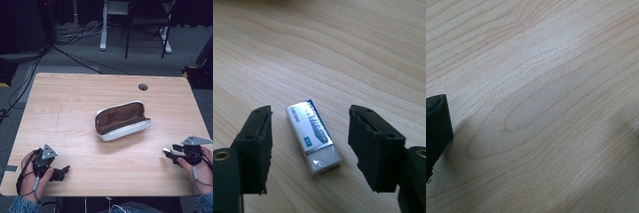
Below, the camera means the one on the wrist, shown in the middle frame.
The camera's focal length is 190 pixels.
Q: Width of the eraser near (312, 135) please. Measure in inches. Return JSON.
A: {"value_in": 0.7}
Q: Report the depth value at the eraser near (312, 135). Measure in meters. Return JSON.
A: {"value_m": 0.112}
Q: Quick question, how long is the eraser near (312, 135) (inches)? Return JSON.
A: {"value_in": 1.7}
